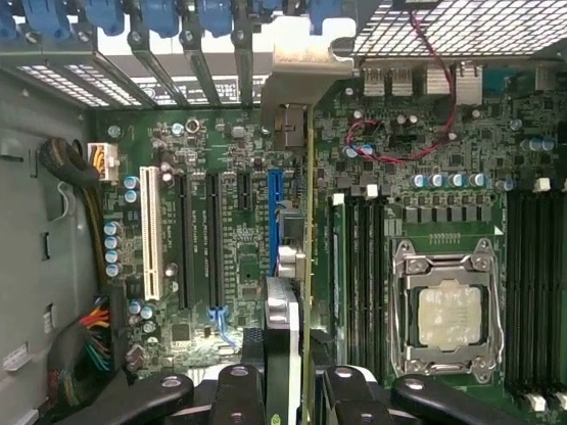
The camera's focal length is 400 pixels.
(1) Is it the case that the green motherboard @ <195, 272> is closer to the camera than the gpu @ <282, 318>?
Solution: No
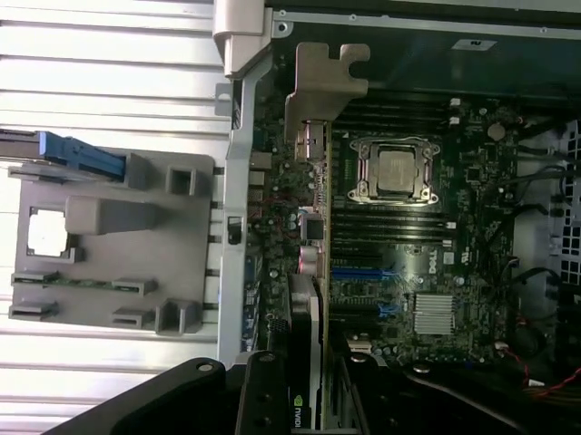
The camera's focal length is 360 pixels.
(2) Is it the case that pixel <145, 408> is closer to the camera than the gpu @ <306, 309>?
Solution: Yes
